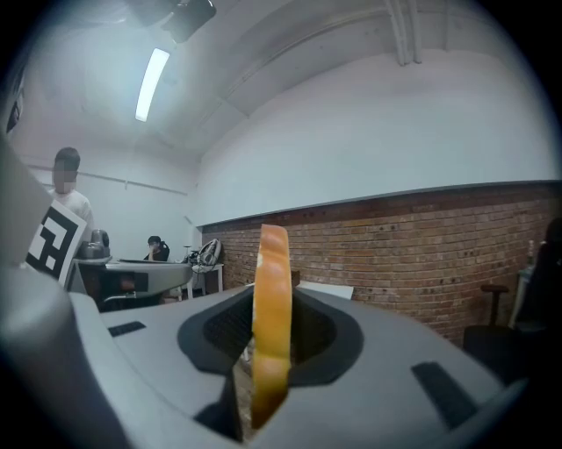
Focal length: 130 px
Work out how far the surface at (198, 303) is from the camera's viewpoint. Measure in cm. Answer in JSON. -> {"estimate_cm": 6.8}
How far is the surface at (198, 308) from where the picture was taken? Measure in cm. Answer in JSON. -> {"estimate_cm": 6.4}
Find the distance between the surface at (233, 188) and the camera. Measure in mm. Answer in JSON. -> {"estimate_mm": 1691}
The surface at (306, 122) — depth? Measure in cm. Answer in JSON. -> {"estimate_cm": 107.5}
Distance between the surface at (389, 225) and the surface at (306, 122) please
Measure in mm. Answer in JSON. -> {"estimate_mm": 1155}
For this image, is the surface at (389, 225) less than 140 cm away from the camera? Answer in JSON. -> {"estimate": true}
